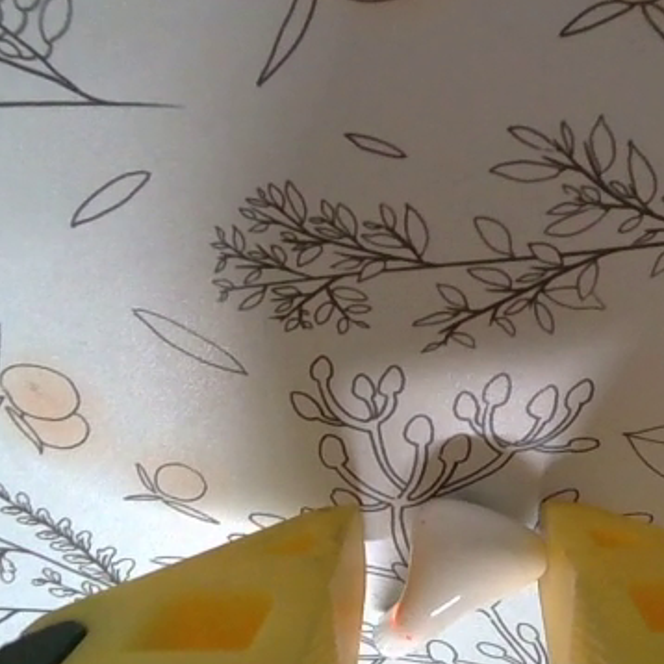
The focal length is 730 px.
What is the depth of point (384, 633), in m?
0.102
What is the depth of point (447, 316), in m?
0.079
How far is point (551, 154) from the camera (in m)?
0.069
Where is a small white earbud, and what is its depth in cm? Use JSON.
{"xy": [472, 557], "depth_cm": 9.0}
